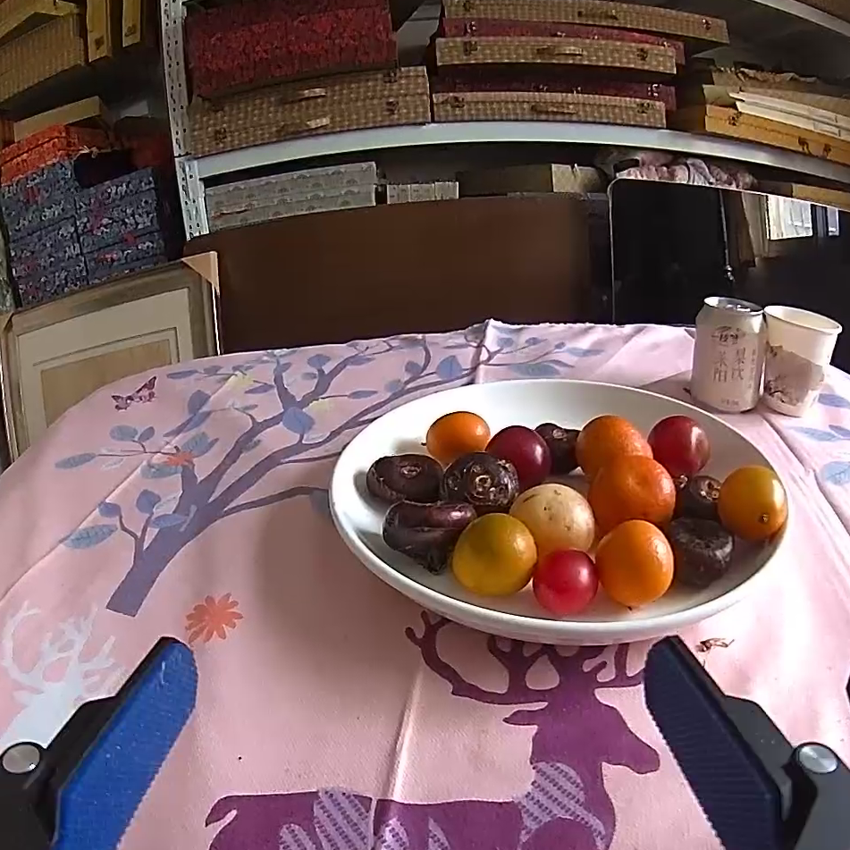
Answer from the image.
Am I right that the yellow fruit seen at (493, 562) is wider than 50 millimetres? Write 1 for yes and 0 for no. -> 0
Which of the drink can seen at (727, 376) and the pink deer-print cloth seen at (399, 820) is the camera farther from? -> drink can
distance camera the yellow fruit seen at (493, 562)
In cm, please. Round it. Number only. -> 23
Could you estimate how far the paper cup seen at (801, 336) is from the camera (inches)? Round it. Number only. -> 14
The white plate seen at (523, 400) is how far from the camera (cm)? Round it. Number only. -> 39
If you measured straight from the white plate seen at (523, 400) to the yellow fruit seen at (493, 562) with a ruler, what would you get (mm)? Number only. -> 196
